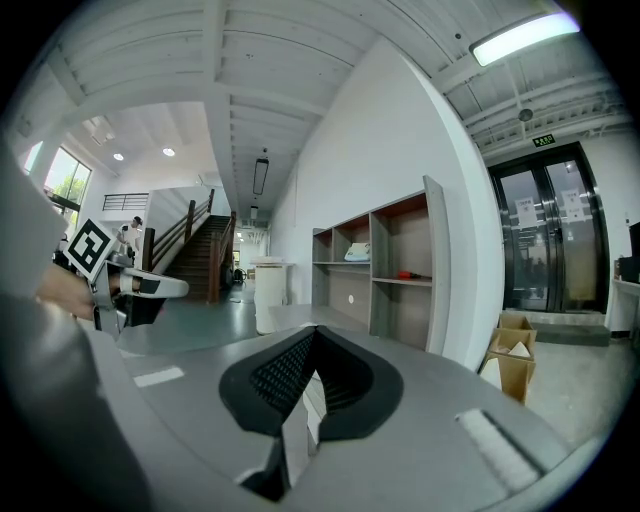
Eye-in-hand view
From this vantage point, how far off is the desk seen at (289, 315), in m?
0.89m.
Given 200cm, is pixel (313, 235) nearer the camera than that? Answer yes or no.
Yes.
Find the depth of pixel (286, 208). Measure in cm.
270cm.
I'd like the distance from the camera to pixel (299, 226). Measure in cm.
191cm.
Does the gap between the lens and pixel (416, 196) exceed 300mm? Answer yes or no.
Yes.
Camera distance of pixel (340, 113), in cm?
107cm.
